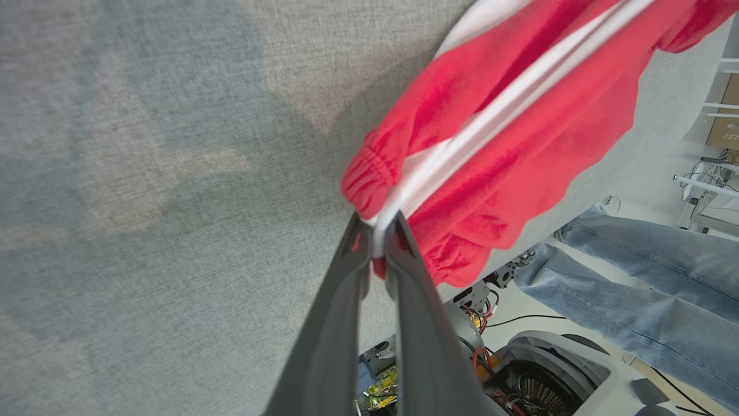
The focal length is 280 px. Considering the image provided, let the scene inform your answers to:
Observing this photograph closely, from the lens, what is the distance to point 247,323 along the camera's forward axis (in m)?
0.16

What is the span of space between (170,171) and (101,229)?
0.03m

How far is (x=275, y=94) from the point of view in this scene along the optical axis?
11.4 cm

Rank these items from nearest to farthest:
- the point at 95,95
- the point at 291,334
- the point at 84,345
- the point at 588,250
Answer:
the point at 95,95
the point at 84,345
the point at 291,334
the point at 588,250

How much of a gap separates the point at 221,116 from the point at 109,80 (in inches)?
1.37

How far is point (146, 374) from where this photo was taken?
139 mm

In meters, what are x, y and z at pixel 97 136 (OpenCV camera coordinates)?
(-0.093, -0.021, 0.092)

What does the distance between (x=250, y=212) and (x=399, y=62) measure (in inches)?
3.87

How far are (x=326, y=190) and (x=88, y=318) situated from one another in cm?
11.7

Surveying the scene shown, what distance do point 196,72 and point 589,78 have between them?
0.632 ft

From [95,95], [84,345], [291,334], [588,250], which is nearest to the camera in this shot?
[95,95]

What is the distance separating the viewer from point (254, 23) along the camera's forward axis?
0.332 ft

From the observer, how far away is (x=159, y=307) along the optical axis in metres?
0.13

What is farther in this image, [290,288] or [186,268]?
[290,288]

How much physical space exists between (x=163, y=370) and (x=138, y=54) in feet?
0.50

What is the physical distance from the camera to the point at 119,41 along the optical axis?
86 mm

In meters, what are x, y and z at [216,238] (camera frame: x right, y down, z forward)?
(-0.069, 0.018, 0.126)

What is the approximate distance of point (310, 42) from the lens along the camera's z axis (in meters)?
0.11

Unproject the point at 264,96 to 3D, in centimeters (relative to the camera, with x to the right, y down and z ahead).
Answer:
(-4.2, -4.1, 11.2)

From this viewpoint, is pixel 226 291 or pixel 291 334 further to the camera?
pixel 291 334

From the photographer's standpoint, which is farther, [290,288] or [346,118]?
[290,288]

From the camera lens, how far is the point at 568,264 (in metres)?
0.75

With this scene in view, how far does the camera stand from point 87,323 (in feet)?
0.38
